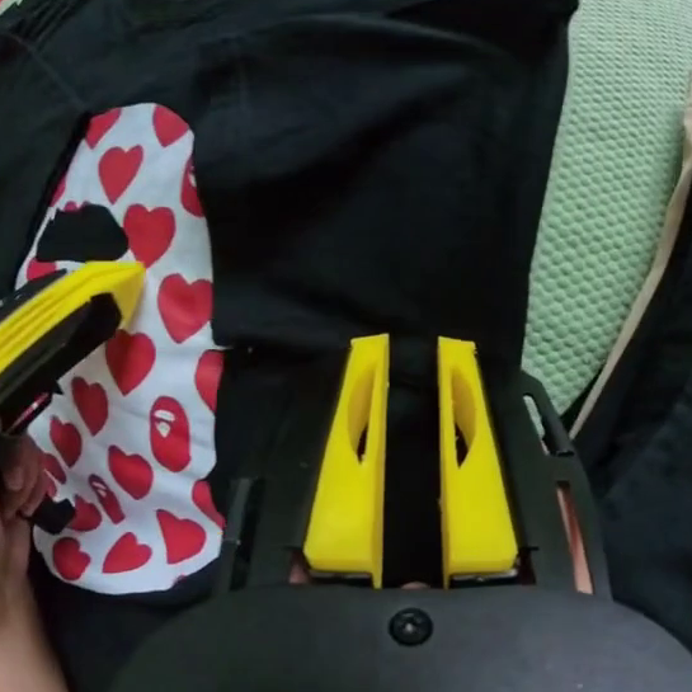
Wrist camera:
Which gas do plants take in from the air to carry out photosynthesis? Carbon dioxide
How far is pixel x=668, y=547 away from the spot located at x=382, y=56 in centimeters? 23.5 cm.
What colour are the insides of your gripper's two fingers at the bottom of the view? They are bright yellow.
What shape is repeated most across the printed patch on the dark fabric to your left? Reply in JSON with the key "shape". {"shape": "heart"}
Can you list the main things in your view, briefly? Dark cloth with a printed patch, two grippers, part of a hand, a pale green textured surface
